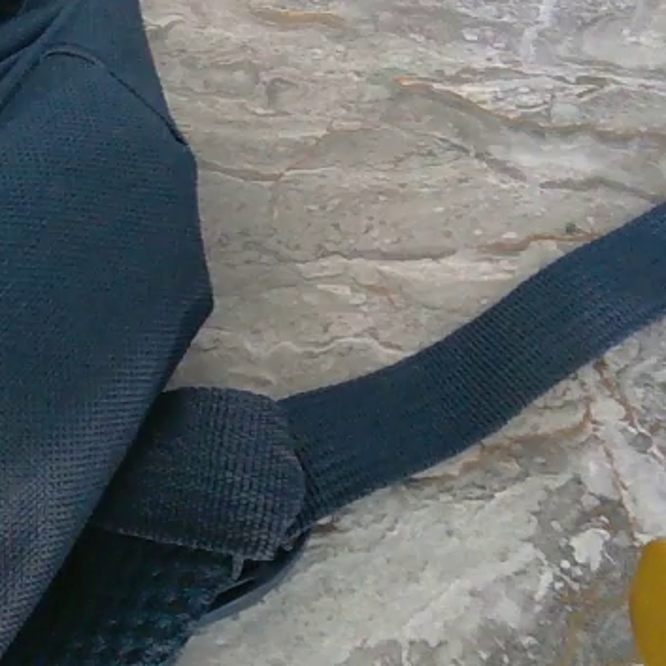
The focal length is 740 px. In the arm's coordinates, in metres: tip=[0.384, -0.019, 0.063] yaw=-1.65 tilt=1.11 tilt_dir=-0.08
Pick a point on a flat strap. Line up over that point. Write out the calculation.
Flat strap: pixel (561, 325)
Going straight down, the gripper lands at: (269, 648)
Error right in the picture ~ 0.060 m
Error up in the picture ~ 0.060 m
Picture right, in the arm's axes = (cos(yaw), sin(yaw)) = (cos(-1.65), sin(-1.65)) = (-0.079, -0.997)
Picture up, in the arm's axes = (-sin(yaw), cos(yaw)) = (0.997, -0.079)
Move = error right * picture right + error up * picture up = 0.060 * (-0.079, -0.997) + 0.060 * (0.997, -0.079) = (0.055, -0.065) m
Goal = tip + move = (0.384, -0.019) + (0.055, -0.065) = (0.439, -0.084) m
Distance to move = sqrt(0.055**2 + (-0.065)**2) = 0.085 m
Already lined up (within 0.02 m)? 0.085 >= 0.02, so no
